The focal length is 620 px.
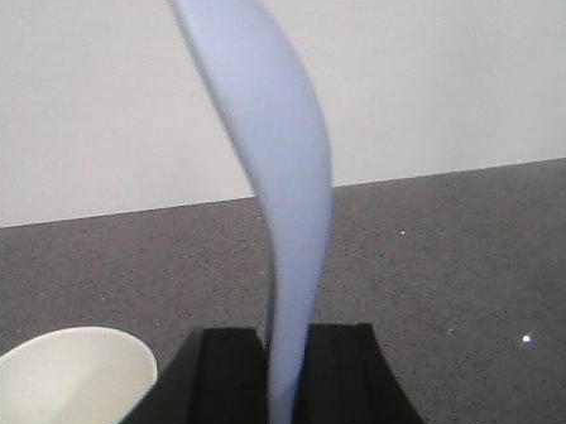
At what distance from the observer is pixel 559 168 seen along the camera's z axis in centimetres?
75.6

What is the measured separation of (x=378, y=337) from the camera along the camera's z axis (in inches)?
19.67

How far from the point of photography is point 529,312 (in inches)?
20.59

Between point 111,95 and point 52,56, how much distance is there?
65 millimetres

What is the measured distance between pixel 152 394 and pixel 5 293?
1.731 feet

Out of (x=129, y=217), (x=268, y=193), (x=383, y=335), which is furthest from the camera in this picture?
(x=129, y=217)

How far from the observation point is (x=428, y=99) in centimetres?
70.3

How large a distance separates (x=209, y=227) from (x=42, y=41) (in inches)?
9.47

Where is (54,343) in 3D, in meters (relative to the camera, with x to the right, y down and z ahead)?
(-0.116, 0.067, 0.319)

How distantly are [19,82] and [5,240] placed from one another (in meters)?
0.162

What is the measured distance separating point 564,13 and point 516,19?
0.185 feet

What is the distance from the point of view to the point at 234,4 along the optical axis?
0.293 feet

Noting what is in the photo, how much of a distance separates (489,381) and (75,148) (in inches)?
17.80

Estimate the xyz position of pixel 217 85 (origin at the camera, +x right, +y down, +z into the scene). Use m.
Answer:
(-0.009, -0.017, 0.084)

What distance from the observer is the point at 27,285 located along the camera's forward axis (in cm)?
57.2

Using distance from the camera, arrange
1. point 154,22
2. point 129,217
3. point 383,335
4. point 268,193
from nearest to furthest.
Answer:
point 268,193
point 383,335
point 154,22
point 129,217

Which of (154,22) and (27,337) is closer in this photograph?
(27,337)

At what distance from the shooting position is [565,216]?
66.0 centimetres

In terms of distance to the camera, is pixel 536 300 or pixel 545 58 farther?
pixel 545 58

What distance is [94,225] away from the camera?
0.666 meters

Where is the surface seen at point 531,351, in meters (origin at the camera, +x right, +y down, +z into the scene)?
(0.190, 0.107, 0.482)

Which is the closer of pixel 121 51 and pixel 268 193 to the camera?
pixel 268 193

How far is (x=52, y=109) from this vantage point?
62.2cm
